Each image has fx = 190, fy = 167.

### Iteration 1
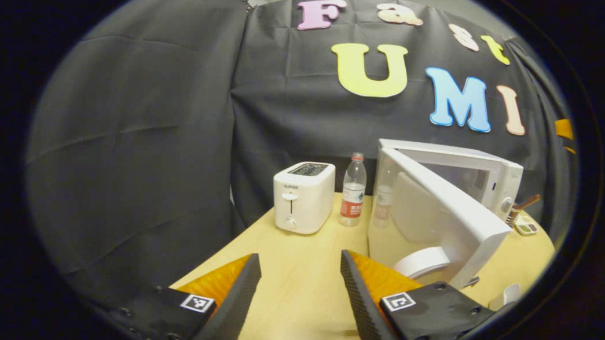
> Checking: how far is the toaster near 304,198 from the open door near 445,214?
0.347 m
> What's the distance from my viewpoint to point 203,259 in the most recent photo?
0.679 m
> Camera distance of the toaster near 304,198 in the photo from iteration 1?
0.449 m

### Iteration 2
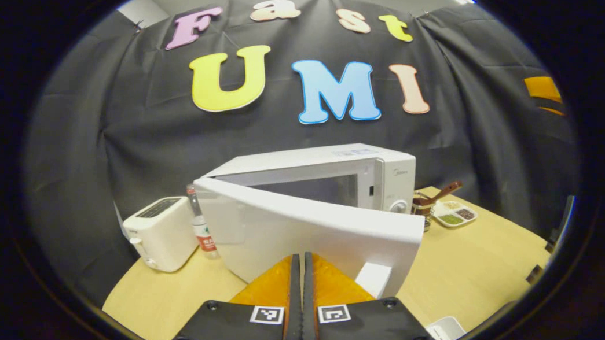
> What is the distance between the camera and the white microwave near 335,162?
0.328 m
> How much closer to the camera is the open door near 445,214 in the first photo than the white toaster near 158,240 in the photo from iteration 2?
0.187 m
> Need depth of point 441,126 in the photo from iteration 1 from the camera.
0.629 m
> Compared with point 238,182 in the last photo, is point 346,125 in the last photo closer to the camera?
No
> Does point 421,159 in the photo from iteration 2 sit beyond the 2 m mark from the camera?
No
